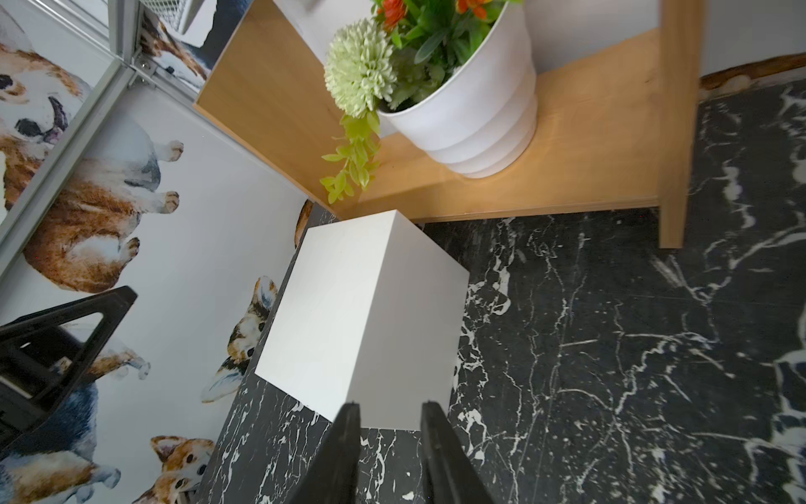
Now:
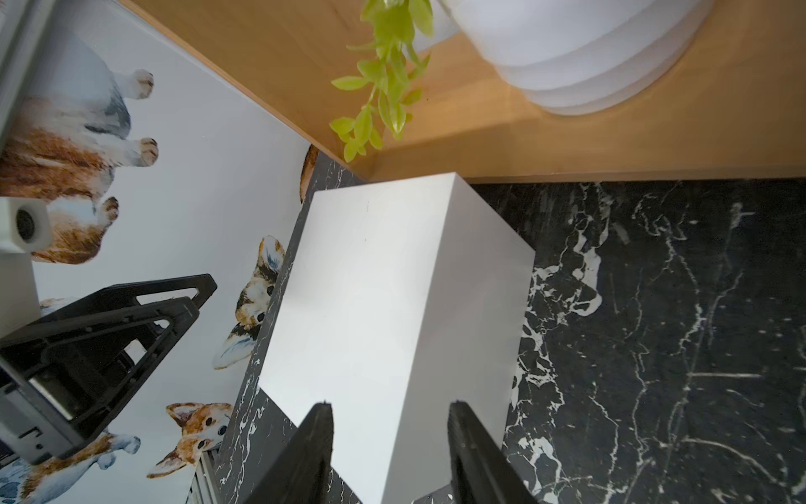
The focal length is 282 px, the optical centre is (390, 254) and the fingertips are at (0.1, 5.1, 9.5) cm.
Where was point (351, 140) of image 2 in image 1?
[333, 190]
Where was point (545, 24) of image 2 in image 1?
[445, 126]
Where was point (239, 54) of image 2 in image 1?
[263, 139]
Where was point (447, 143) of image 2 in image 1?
[403, 196]
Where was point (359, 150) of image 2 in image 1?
[338, 196]
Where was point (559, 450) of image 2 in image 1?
[485, 416]
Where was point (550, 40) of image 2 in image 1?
[450, 134]
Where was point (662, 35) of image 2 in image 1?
[510, 128]
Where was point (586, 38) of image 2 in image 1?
[469, 132]
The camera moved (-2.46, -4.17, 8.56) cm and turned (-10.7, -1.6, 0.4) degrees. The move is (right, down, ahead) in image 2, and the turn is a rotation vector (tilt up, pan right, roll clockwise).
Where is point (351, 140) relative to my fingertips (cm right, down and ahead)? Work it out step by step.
Same point in image 1: (333, 190)
Lens distortion: small
With the camera's turn undone = (333, 190) rotated by (10.7, 1.6, -0.4) degrees = (337, 132)
Parallax in x = 337 − 351 = -14 px
Pixels from centre = 337 − 390 = -53 px
Depth = (focal length × move right − pixels from centre × move ahead) ÷ parallax = (282 × (-2.46) − (-53) × 8.56) ÷ (-14) = (-693.72 − (-453.68)) ÷ (-14) = -240.04 ÷ (-14) = 17.1 cm
Right of the camera ≈ -2.4 cm
Down from the camera ≈ -6.5 cm
From the fingertips = (right, down, depth) − fingertips = (-2.4, -6.5, 17.1) − (0.1, 5.1, 9.5) = (-2.5, -11.6, 7.6) cm
Between the fingers? no
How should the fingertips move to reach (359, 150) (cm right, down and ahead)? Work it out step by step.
Same point in image 1: (338, 196)
Lens distortion: small
With the camera's turn undone = (338, 196) rotated by (10.7, 1.6, -0.4) degrees = (343, 139)
Parallax in x = 343 − 359 = -16 px
Pixels from centre = 343 − 390 = -47 px
Depth = (focal length × move right − pixels from centre × move ahead) ÷ parallax = (282 × (-2.46) − (-47) × 8.56) ÷ (-16) = (-693.72 − (-402.32)) ÷ (-16) = -291.4 ÷ (-16) = 18.2 cm
Right of the camera ≈ -2.0 cm
Down from the camera ≈ -6.3 cm
From the fingertips = (right, down, depth) − fingertips = (-2.0, -6.3, 18.2) − (0.1, 5.1, 9.5) = (-2.1, -11.4, 8.7) cm
Between the fingers? no
